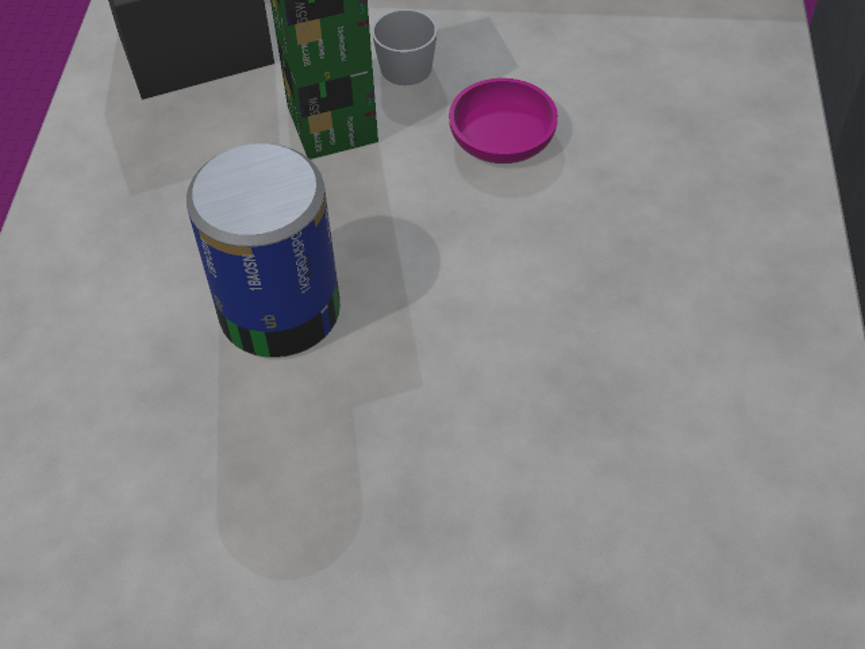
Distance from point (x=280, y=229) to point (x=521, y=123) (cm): 25.3
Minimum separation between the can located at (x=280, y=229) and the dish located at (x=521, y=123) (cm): 13.2
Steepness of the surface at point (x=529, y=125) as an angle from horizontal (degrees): 0
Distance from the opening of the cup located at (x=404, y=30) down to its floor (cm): 3.2
